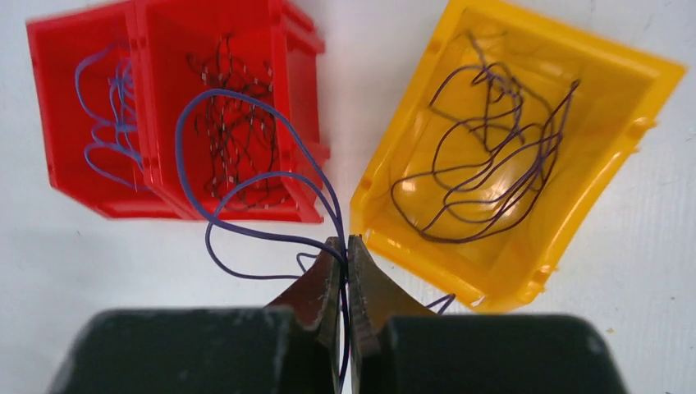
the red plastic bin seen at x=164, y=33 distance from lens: 27 cm
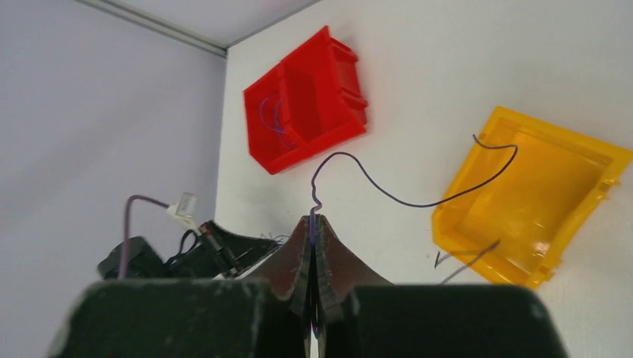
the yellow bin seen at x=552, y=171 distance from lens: 35 cm
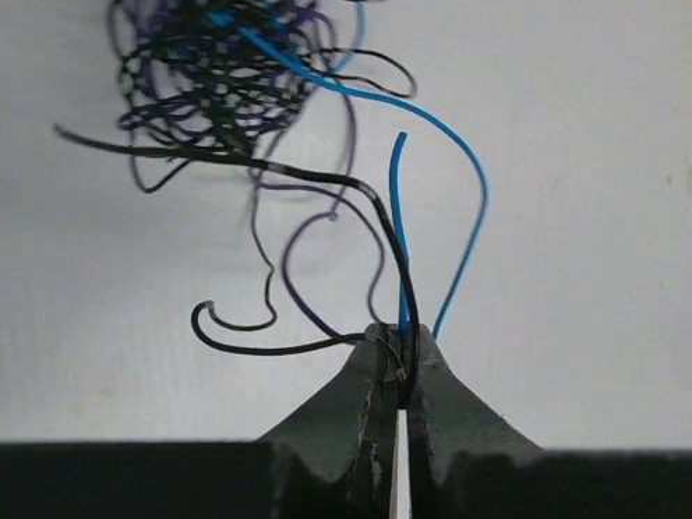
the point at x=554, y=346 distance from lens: 31 cm
